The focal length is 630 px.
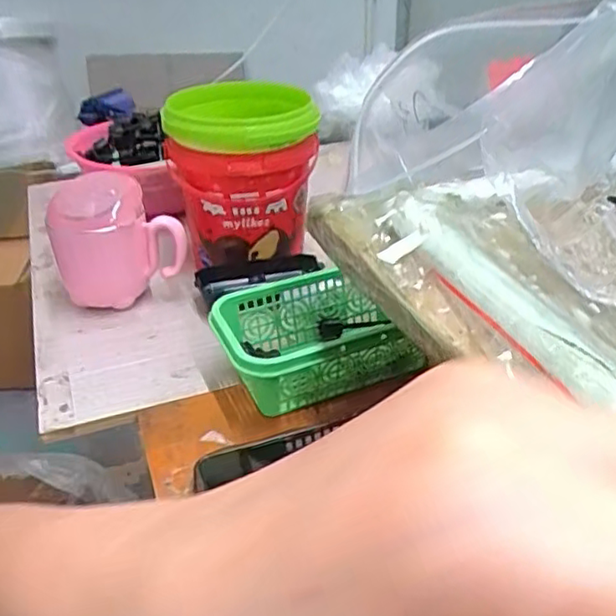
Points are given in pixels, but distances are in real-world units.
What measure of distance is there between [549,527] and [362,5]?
5.503 feet

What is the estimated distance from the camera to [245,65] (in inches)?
56.90

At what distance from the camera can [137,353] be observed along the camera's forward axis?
498 millimetres

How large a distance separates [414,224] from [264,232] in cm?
24.2

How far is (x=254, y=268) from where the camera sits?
572 mm

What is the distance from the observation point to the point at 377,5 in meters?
1.574

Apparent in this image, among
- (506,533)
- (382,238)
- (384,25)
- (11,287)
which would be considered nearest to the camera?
(506,533)

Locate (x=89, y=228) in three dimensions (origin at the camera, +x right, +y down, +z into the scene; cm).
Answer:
(-17.2, -6.3, 49.6)

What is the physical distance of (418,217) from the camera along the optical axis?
338 mm

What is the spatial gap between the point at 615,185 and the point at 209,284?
0.331 meters

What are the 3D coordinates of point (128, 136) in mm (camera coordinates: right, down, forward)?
(-196, -187, 687)

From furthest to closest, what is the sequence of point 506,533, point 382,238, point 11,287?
point 11,287
point 382,238
point 506,533

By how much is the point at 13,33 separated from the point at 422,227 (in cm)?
155.5

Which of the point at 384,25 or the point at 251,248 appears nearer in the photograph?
the point at 251,248

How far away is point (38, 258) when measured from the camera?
2.071ft

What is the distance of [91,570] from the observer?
115 millimetres

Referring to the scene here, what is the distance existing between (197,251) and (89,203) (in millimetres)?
118

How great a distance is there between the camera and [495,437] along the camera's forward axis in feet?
0.248

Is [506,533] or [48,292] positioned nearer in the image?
[506,533]

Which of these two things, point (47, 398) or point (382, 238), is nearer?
point (382, 238)

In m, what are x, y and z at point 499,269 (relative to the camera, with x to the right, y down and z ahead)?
(0.088, -0.018, 0.292)

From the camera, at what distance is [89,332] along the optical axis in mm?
524

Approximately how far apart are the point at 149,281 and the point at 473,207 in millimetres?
308
